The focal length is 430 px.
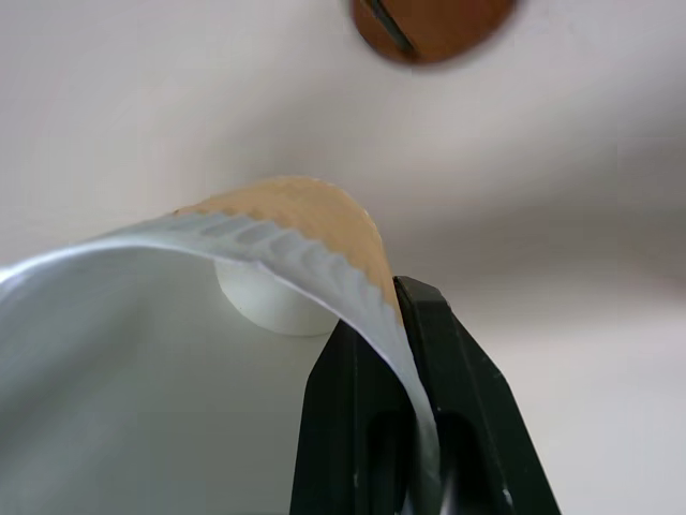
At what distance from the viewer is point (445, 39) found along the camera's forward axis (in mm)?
221

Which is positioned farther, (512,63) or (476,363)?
(512,63)

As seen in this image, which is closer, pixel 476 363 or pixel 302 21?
pixel 476 363

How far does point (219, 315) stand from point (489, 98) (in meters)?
0.182

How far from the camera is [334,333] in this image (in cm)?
7.1

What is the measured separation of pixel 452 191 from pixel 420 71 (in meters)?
0.070

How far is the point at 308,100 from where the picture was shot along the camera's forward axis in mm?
266

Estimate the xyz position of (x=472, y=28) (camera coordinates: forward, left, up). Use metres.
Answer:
(0.216, -0.066, 0.120)

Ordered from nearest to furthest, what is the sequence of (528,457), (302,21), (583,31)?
(528,457) → (583,31) → (302,21)

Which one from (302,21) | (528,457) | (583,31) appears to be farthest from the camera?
(302,21)

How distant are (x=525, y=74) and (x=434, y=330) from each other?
0.657 feet

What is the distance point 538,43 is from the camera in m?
0.213

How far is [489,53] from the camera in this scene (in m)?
0.222

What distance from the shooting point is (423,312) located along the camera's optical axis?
71 mm

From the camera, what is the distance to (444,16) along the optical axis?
0.221m

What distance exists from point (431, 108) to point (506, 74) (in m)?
0.042

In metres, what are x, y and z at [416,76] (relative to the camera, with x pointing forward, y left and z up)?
(0.239, -0.041, 0.104)

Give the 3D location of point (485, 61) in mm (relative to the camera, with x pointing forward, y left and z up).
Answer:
(224, -75, 106)

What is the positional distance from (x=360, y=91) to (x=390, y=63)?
23mm

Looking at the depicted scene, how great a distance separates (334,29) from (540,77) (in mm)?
122

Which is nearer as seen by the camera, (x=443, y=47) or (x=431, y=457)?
(x=431, y=457)

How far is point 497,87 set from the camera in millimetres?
223

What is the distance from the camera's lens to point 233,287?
13.5 centimetres
